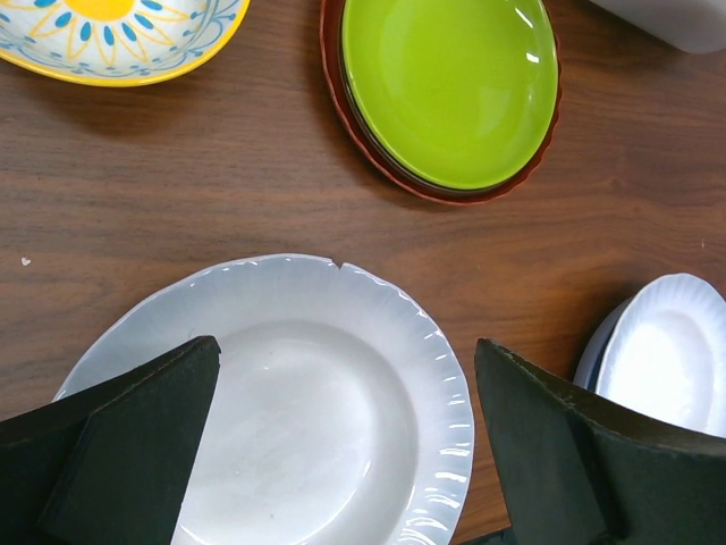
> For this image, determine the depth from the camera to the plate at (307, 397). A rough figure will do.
10 inches
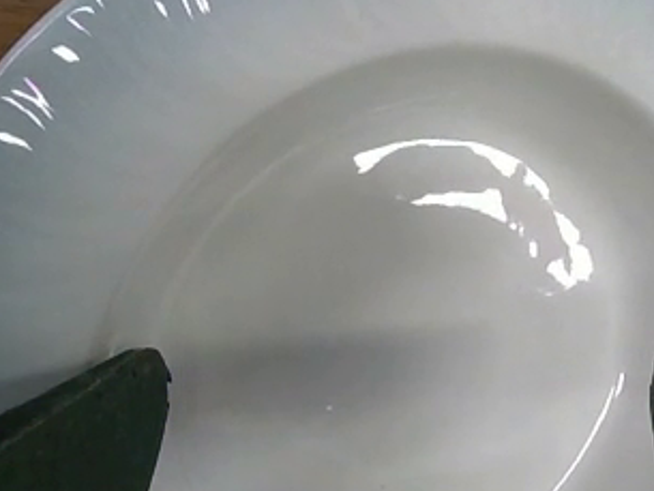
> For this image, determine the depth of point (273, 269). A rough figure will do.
7 inches
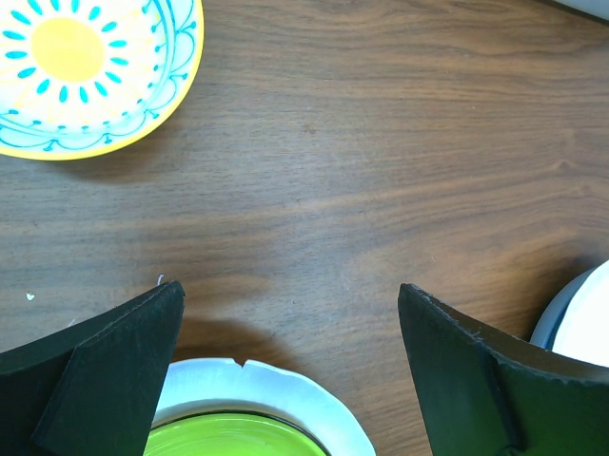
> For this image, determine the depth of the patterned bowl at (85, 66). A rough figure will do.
7 inches
